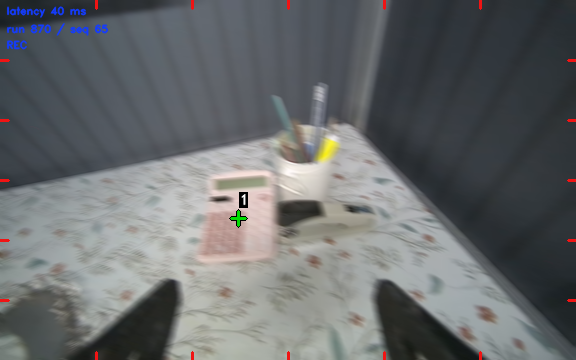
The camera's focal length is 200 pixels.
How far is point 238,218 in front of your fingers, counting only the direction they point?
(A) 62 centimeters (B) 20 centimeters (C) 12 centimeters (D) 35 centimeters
B
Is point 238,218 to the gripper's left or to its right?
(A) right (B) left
B
